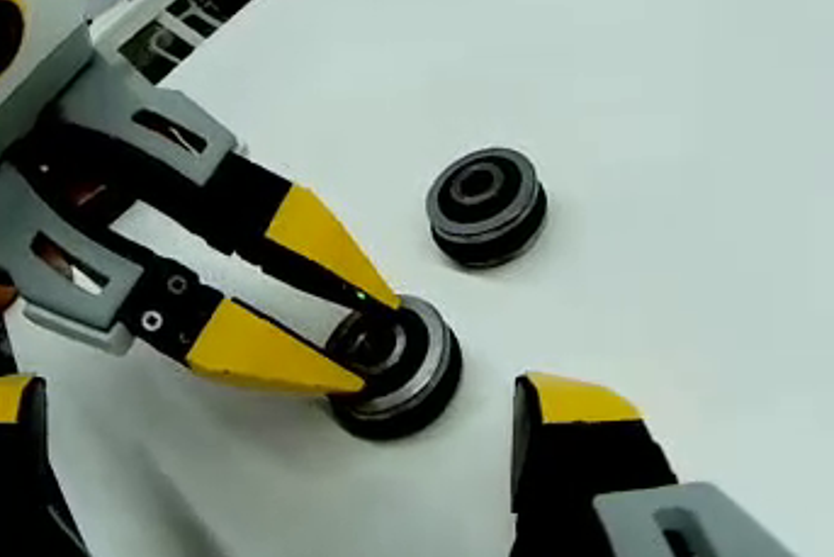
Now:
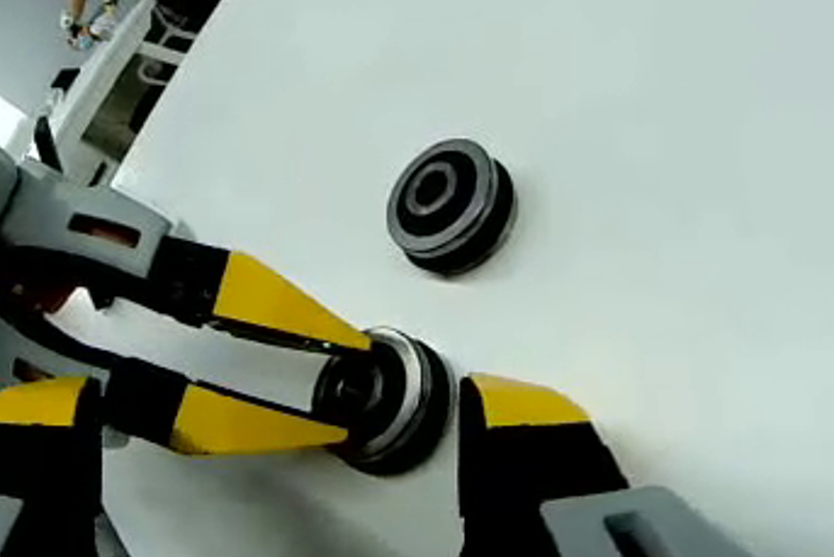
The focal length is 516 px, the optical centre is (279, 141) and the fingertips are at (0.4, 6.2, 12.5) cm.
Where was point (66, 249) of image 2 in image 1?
[124, 138]
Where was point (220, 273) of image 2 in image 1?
[278, 200]
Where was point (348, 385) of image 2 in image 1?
[368, 340]
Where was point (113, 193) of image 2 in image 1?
[181, 100]
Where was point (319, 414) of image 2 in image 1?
[338, 361]
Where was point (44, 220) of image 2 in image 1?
[107, 105]
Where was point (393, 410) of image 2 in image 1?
[408, 374]
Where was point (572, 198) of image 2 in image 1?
[602, 225]
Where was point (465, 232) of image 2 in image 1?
[501, 227]
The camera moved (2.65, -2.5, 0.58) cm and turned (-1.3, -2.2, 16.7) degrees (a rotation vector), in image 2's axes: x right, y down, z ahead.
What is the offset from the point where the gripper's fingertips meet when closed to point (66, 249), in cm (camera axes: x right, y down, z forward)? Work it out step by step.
In image 1: (124, 138)
Lens distortion: too large to triangulate
Estimated depth ≈ 15.1 cm
Right of the camera ≈ -6.7 cm
Down from the camera ≈ 3.4 cm
Offset = (right, down, depth) − fingertips = (-6.7, 3.4, 15.1) − (0.4, 6.2, 12.5) = (-7.1, -2.8, 2.6) cm
Between the fingers? no
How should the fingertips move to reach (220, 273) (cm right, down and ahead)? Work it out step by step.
In image 1: (278, 200)
Lens distortion: small
Corrected for the turn = (278, 200) rotated by (1.3, 2.2, -16.7) degrees = (313, 183)
Disparity in x = 313 − 220 = 93 px
Pixels from centre = 313 − 279 = 34 px
Depth = (focal length × move right − pixels from centre × move ahead) ÷ disparity = (516 × 2.65 − 34 × 0.58) ÷ 93 = (1367.4 − 19.72) ÷ 93 = 1347.68 ÷ 93 = 14.5 cm
Right of the camera = (x − centre x) × depth ÷ focal length = (220 − 279) × 14.5 ÷ 516 = -1.7 cm
Down from the camera = (y − centre y) × depth ÷ focal length = (273 − 141) × 14.5 ÷ 516 = 3.7 cm
Offset = (right, down, depth) − fingertips = (-1.7, 3.7, 14.5) − (0.4, 6.2, 12.5) = (-2.1, -2.5, 2.0) cm
Between the fingers? no
